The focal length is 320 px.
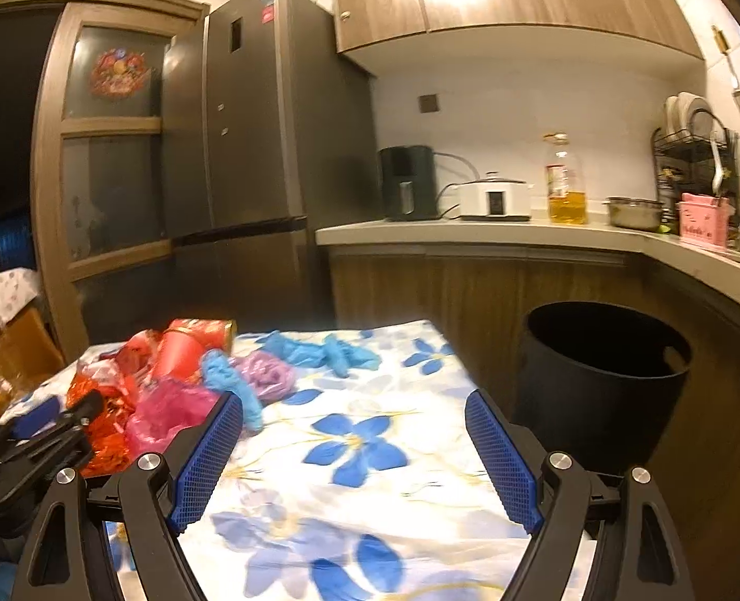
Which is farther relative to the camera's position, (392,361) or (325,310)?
(325,310)

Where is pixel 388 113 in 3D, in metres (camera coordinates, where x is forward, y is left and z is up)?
(1.337, -0.100, 0.890)

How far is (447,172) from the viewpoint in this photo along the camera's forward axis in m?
1.303

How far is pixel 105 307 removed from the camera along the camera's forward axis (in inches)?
38.25

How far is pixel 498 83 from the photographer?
3.588ft

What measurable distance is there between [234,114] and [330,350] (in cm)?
91.0

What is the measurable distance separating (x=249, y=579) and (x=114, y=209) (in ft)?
4.711

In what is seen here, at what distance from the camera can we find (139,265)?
44.04 inches

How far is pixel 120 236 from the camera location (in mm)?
1038

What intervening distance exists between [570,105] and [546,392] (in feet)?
4.503

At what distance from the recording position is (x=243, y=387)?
29.4cm

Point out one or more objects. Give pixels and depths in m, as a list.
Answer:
- counter [457,231]: 0.831 m
- black bin [602,382]: 0.210 m
- fridge [250,180]: 0.916 m

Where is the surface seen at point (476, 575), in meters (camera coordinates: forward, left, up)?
(0.133, -0.068, -0.166)

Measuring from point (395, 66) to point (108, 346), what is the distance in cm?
150.2

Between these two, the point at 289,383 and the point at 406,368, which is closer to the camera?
the point at 289,383

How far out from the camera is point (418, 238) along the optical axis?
2.901 feet

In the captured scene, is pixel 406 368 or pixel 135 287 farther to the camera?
pixel 135 287

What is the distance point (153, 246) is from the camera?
1.162m
